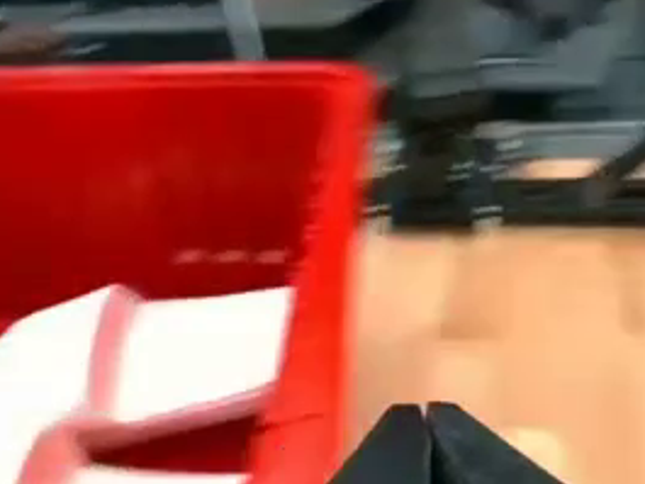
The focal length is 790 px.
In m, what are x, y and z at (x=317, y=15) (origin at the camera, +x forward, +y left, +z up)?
(1.084, 0.006, 0.301)

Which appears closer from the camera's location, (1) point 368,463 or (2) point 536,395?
(1) point 368,463

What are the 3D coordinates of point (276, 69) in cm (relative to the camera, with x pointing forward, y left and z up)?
(55.3, 3.1, 11.7)

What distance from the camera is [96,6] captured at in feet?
4.264

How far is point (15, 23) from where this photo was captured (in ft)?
8.109

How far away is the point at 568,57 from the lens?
1.056 meters

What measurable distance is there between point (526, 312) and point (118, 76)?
1.187 ft

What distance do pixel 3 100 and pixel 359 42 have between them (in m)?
0.578

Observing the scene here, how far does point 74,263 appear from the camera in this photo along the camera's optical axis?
62.0cm

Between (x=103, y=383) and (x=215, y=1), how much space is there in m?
0.888

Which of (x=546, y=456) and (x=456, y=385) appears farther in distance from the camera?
(x=456, y=385)

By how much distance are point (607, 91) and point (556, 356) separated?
0.500 m

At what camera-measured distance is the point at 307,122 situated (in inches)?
21.78

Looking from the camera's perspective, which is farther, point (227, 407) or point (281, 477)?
point (227, 407)

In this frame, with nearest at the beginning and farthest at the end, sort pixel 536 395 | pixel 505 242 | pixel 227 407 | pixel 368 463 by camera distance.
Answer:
1. pixel 368 463
2. pixel 227 407
3. pixel 536 395
4. pixel 505 242

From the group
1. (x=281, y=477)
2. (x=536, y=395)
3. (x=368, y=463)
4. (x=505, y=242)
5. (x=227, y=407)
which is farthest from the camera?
(x=505, y=242)

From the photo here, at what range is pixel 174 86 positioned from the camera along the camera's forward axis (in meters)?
0.553

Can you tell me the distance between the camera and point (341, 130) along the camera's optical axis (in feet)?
1.439

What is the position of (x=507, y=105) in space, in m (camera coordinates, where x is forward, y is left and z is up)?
(0.961, -0.223, 0.162)

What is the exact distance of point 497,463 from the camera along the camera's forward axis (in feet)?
0.272

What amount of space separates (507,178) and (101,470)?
0.513m

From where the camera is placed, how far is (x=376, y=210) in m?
0.795

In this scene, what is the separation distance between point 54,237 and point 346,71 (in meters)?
0.258
